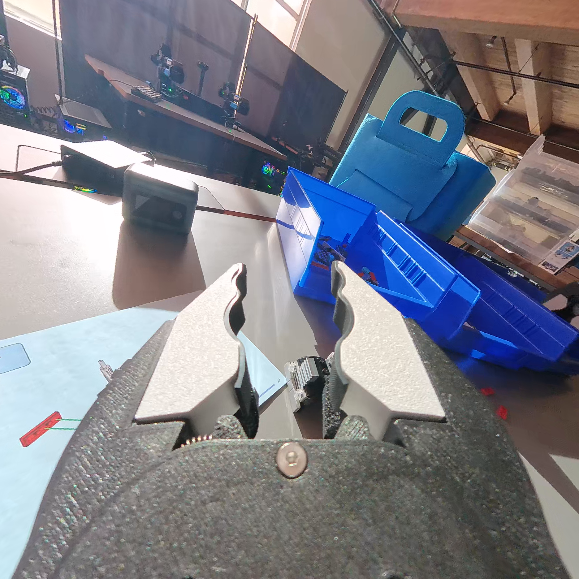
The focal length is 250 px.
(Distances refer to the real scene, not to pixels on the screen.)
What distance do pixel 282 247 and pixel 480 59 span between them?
679.9cm

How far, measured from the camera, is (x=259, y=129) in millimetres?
3753

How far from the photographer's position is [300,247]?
1.066ft

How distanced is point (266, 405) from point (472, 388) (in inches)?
5.85

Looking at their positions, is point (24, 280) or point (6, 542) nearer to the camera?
point (6, 542)

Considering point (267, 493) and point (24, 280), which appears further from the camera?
point (24, 280)

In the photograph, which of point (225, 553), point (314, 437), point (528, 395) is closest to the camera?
point (225, 553)

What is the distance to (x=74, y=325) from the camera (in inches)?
6.78

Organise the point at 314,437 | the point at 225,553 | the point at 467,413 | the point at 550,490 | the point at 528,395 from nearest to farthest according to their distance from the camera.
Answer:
the point at 225,553
the point at 467,413
the point at 314,437
the point at 550,490
the point at 528,395

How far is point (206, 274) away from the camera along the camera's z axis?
0.28 meters

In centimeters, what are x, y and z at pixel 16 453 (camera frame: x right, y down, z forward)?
(-12.4, 7.5, 11.4)

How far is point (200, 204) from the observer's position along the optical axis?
1.396 ft

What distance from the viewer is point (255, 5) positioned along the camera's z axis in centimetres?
301.3

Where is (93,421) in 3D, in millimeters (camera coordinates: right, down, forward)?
(-48, 32, 61)

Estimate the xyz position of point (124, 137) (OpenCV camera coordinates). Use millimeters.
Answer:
(-1127, -1034, 1713)

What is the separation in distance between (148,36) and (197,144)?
0.97 meters

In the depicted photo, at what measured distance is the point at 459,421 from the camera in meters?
0.06

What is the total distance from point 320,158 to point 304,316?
148.79 inches

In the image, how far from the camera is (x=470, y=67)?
15.093 feet

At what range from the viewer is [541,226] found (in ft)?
4.24

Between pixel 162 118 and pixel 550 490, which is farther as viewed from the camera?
pixel 162 118

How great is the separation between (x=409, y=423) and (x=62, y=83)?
3659mm

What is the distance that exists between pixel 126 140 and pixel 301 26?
321.6 centimetres
